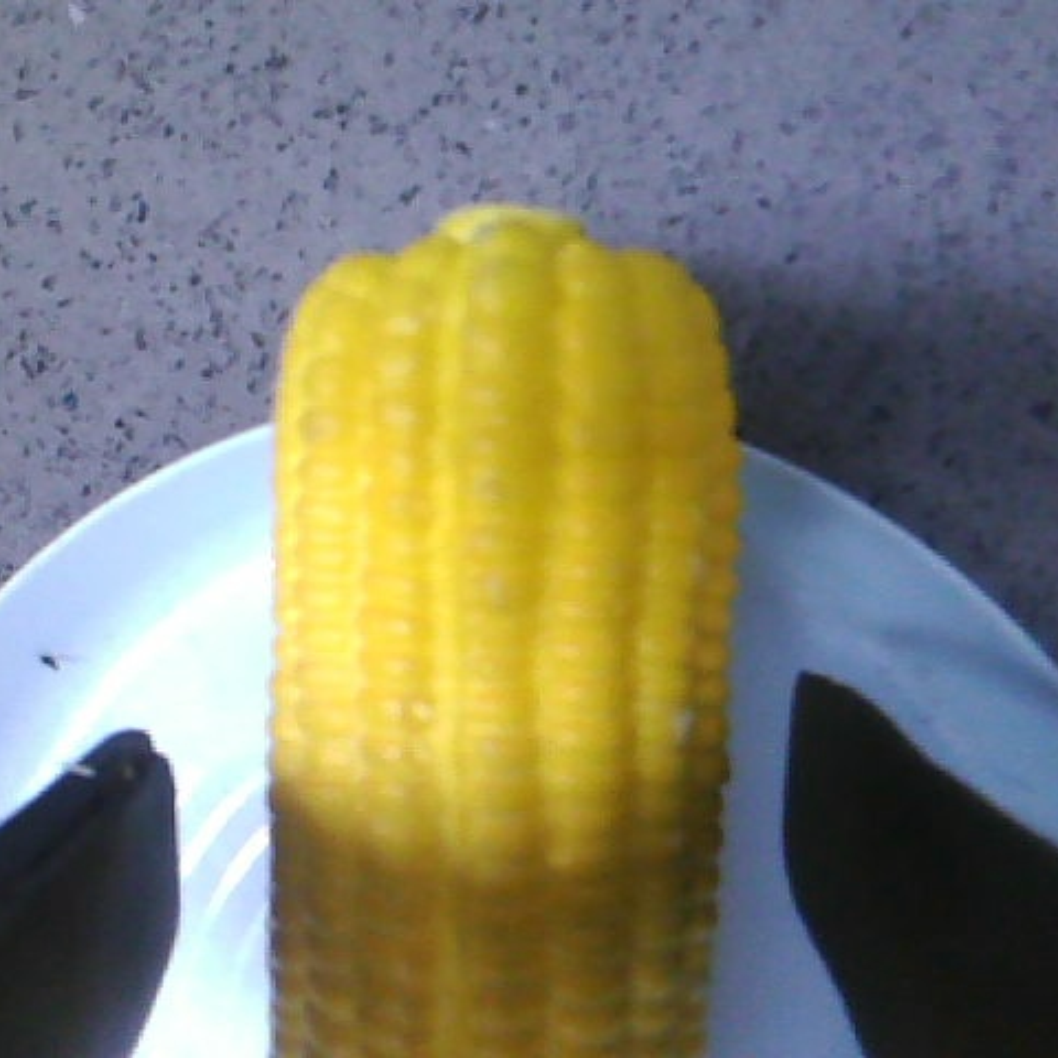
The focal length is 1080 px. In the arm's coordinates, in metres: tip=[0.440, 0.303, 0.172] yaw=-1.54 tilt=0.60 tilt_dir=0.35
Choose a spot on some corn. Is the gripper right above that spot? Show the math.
Corn: pixel (508, 640)
Where the gripper would land: (494, 801)
Error right in the picture ~ 0.005 m
Error up in the picture ~ 0.015 m
Picture right, in the arm's axes = (cos(yaw), sin(yaw)) = (cos(-1.54), sin(-1.54)) = (0.031, -1.000)
Picture up, in the arm's axes = (-sin(yaw), cos(yaw)) = (1.000, 0.031)
Move = error right * picture right + error up * picture up = 0.005 * (0.031, -1.000) + 0.015 * (1.000, 0.031) = (0.015, -0.005) m
Target = tip + move = (0.440, 0.303) + (0.015, -0.005) = (0.455, 0.298) m
Length of the move = sqrt(0.015**2 + (-0.005)**2) = 0.016 m
Lined up (within 0.02 m)? 0.016 < 0.02, so yes
